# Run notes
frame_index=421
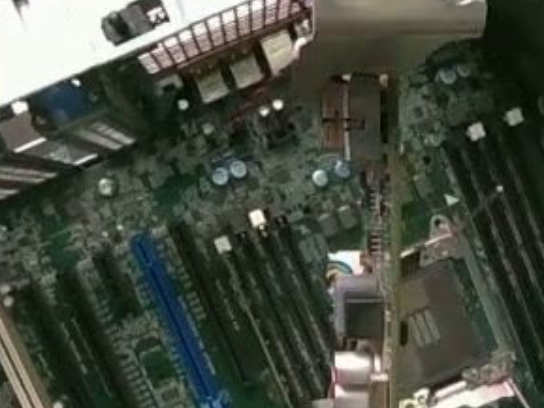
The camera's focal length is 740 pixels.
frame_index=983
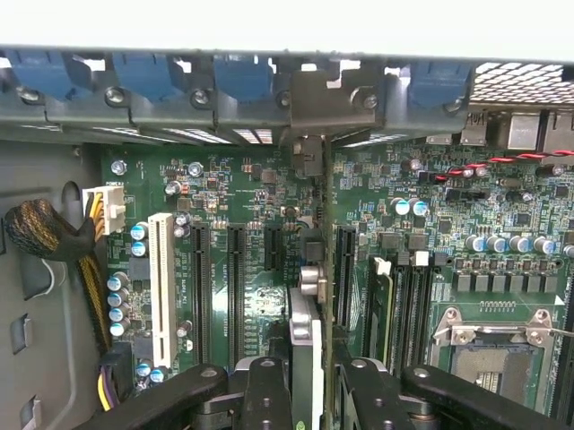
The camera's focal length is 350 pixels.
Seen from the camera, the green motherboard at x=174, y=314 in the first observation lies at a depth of 0.370 m.
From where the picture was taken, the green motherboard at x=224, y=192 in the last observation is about 0.197 m away.
